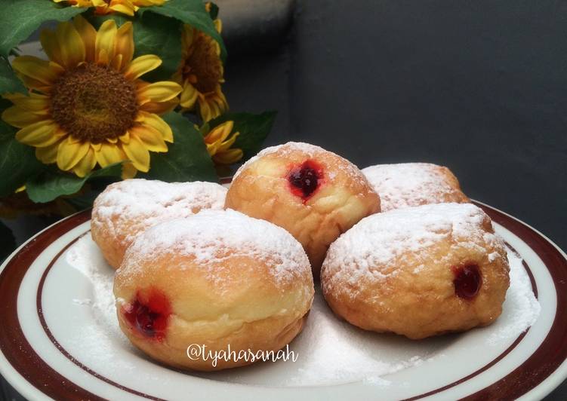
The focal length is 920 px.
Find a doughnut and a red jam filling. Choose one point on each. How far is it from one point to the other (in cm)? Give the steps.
Doughnut: at (212, 289), depth ≈ 36.7 cm
Red jam filling: at (149, 313), depth ≈ 37.5 cm
Difference in the image plane ≈ 2.9 cm
Depth difference = 37.5 − 36.7 = 0.8 cm
Straight-line distance = √(difference in the image plane² + depth difference²) = √(2.9² + 0.8²) = 3.0 cm
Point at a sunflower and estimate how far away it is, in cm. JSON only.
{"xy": [201, 73], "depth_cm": 55.9}
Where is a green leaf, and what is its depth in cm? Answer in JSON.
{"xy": [64, 182], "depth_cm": 50.1}
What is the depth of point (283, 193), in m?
0.416
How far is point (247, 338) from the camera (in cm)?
37.1
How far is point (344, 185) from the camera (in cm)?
41.9
